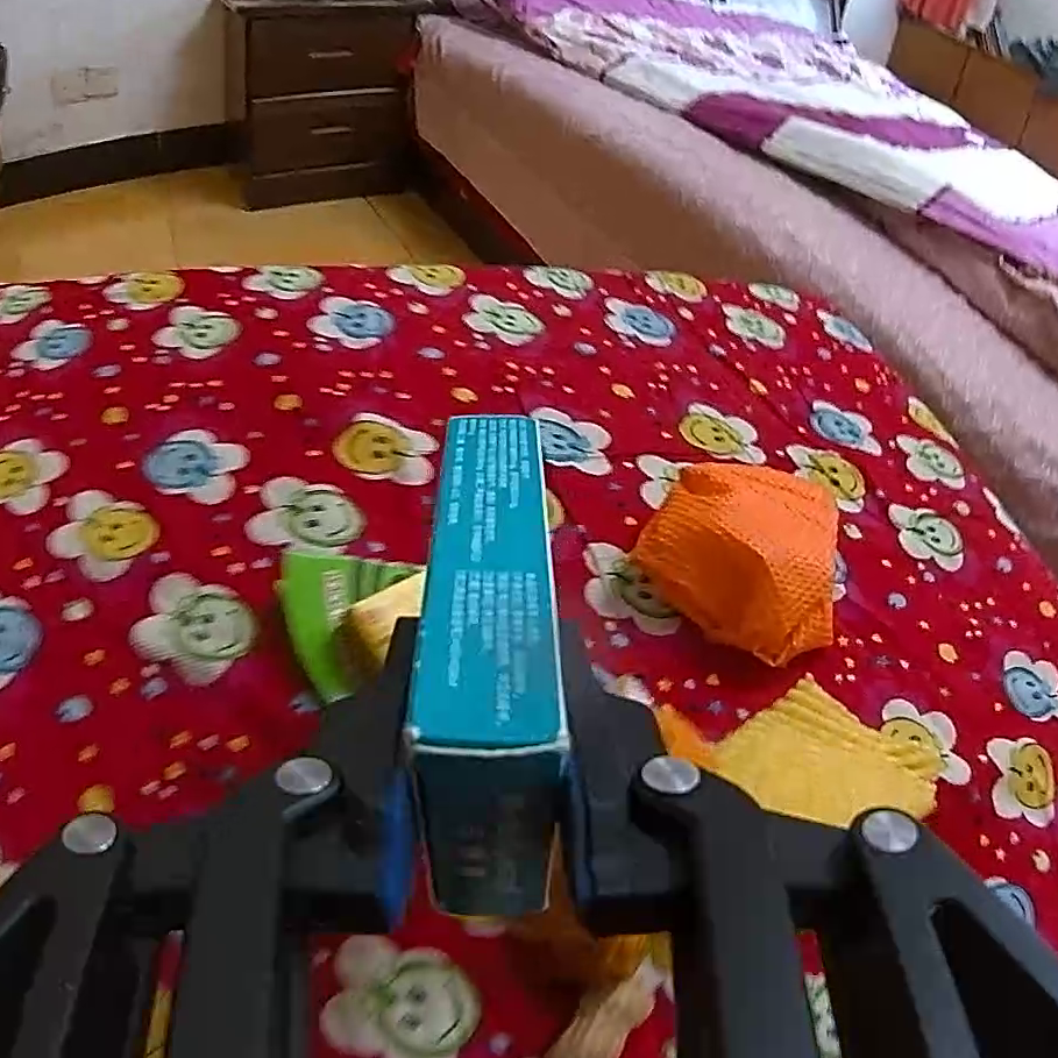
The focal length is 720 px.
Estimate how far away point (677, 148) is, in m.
0.97
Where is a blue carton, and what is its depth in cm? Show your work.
Location: (489, 608)
Opposite edges: (411, 671), (563, 663)
Apparent size = √((563 - 411)² + (671 - 663)²) = 152 px
Actual size ≈ 1.9 cm
Distance from the camera = focal length × actual size / apparent size = 720 × 1.9 / 152 = 9.0 cm
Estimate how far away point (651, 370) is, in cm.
33.3
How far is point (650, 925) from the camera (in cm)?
6.4
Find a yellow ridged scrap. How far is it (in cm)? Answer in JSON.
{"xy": [821, 753], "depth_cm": 17.1}
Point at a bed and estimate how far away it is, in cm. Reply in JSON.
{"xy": [795, 190], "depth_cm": 91.8}
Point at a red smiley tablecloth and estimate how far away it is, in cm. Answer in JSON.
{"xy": [41, 526], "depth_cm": 21.7}
